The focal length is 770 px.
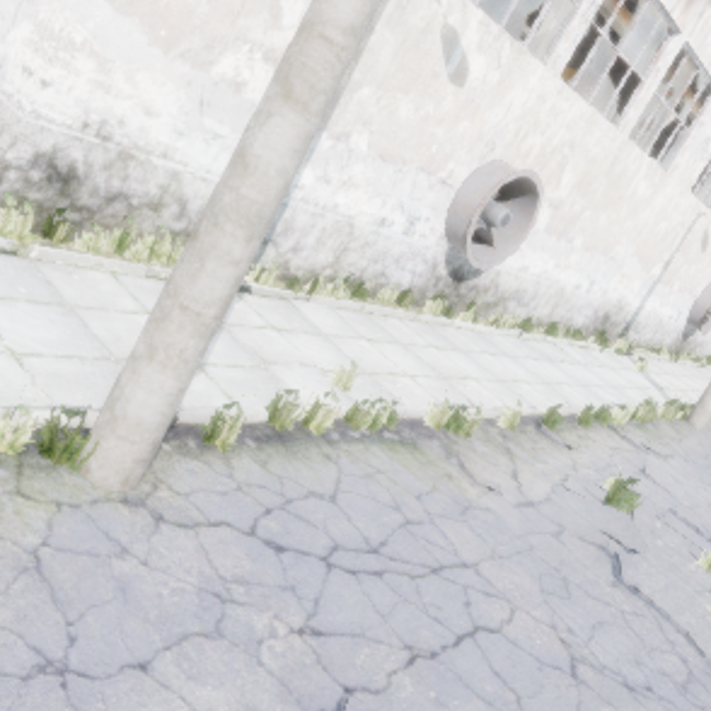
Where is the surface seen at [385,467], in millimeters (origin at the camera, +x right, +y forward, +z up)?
(383, 8593, -1191)

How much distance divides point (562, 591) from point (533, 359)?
9.47m

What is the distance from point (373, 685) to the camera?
5536 millimetres

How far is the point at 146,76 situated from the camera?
30.3ft

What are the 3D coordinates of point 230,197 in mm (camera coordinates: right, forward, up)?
(-820, 5339, 1101)

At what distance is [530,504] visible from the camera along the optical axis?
31.6ft

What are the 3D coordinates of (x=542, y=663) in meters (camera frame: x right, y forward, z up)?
(1.64, 6.71, -2.60)

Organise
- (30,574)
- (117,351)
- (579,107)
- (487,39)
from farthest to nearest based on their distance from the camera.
(579,107) → (487,39) → (117,351) → (30,574)

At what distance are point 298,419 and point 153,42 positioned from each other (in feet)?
15.4

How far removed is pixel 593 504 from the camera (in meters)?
10.6

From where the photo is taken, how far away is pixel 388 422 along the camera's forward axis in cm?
960

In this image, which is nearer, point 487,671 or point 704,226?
point 487,671

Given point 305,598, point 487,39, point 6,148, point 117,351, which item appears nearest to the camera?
point 305,598

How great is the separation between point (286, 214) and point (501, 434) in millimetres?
4698

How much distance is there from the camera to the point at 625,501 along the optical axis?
10.8 meters

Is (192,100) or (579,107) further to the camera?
(579,107)

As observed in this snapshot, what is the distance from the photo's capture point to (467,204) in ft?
47.1

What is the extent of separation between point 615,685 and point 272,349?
17.7 feet

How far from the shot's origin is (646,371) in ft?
77.1

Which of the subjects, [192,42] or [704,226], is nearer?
[192,42]

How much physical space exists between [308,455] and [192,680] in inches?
129

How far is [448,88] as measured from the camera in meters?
12.7

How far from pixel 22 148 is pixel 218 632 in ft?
20.0
